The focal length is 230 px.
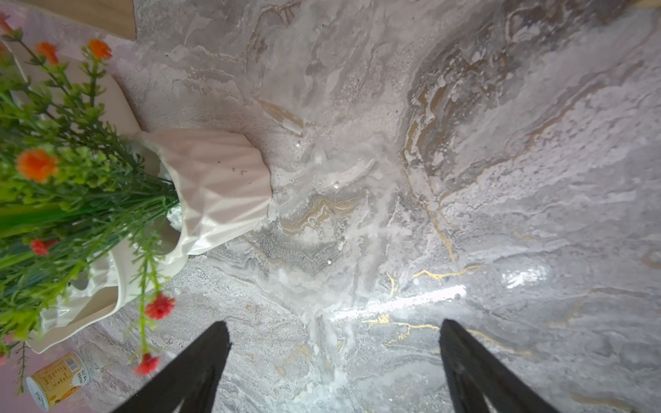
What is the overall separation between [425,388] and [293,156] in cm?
21.0

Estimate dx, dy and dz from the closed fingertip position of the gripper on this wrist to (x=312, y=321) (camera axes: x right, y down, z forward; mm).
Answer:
(-18, 57, 129)

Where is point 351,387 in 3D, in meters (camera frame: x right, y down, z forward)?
(0.020, 0.165, 0.222)

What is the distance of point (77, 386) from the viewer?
1.592ft

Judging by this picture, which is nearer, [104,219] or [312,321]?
[104,219]

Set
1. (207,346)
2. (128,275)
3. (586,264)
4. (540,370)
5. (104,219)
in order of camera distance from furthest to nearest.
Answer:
(128,275), (540,370), (586,264), (104,219), (207,346)

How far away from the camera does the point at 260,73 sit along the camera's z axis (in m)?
0.191

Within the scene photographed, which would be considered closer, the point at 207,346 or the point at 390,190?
the point at 207,346

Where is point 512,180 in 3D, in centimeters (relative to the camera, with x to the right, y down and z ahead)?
(10.9, -1.2, 13.9)

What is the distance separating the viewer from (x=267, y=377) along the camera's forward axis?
0.268 m

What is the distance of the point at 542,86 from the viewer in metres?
0.126

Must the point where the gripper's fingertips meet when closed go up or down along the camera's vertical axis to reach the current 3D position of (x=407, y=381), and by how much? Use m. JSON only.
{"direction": "down", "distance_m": 0.091}

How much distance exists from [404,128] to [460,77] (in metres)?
0.040

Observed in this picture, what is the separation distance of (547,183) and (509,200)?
0.020 metres

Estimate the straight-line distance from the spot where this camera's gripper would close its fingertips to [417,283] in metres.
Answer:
0.103

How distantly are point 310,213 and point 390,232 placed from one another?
2.71 inches

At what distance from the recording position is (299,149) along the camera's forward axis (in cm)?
19.1

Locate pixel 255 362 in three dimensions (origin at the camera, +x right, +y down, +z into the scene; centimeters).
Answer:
(-8.7, 17.4, 27.0)

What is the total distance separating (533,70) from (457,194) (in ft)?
0.238

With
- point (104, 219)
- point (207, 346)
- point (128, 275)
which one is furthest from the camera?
point (128, 275)

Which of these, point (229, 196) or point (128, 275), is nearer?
point (229, 196)

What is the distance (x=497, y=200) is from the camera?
0.144 m

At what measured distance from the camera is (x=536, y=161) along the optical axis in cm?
13.3

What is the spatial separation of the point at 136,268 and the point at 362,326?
20.5cm

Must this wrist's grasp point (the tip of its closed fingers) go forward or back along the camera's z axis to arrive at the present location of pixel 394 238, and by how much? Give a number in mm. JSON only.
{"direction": "forward", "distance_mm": 80}

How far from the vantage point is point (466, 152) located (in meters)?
0.146

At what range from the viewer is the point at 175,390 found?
66mm
